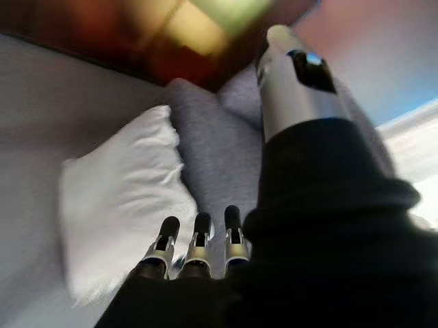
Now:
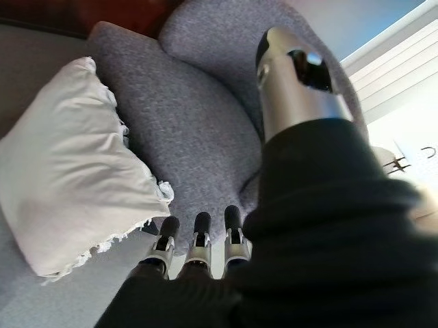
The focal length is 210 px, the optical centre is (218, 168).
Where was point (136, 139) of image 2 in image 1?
[188, 177]
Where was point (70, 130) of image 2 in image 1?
[140, 163]
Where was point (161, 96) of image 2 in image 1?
[215, 142]
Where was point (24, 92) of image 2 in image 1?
[98, 122]
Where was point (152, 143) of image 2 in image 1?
[202, 182]
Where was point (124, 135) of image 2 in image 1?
[182, 172]
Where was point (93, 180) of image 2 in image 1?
[150, 209]
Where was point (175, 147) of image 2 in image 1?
[220, 188]
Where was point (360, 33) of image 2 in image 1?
[400, 106]
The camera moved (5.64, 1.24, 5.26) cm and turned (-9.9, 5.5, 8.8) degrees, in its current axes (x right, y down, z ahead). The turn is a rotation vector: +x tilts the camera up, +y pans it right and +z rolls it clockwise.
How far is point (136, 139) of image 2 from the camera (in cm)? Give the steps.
Same point in image 1: (188, 177)
Lens distortion: small
Without the rotation = (188, 177) rotated by (9.9, -5.5, -8.8) degrees = (166, 147)
Parallax in x = 166 − 136 = 30 px
Pixels from centre = 166 − 218 = -52 px
Depth = (focal length × move right − pixels from centre × move ahead) / parallax = (210 × 5.64 − (-52) × 5.26) / 30 = (1184.4 − (-273.52)) / 30 = 1457.92 / 30 = 48.6 cm
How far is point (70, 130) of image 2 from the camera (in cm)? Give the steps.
Same point in image 1: (140, 163)
Lens distortion: small
Without the rotation = (140, 163) rotated by (9.9, -5.5, -8.8) degrees = (112, 140)
Parallax in x = 112 − 70 = 42 px
Pixels from centre = 112 − 218 = -106 px
Depth = (focal length × move right − pixels from centre × move ahead) / parallax = (210 × 5.64 − (-106) × 5.26) / 42 = (1184.4 − (-557.56)) / 42 = 1741.96 / 42 = 41.5 cm
